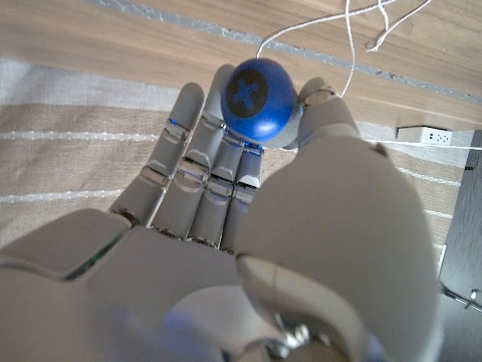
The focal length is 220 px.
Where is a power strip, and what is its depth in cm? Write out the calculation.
Pixel: (419, 135)
Edges: (398, 132), (451, 137)
Apparent size = √((451 − 398)² + (137 − 132)²) = 53 px
True size ≈ 15.1 cm
Depth = focal length × true size / apparent size = 220 × 15.1 / 53 = 62.7 cm
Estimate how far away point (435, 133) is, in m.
0.643
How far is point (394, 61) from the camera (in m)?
0.276
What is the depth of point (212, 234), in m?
0.105
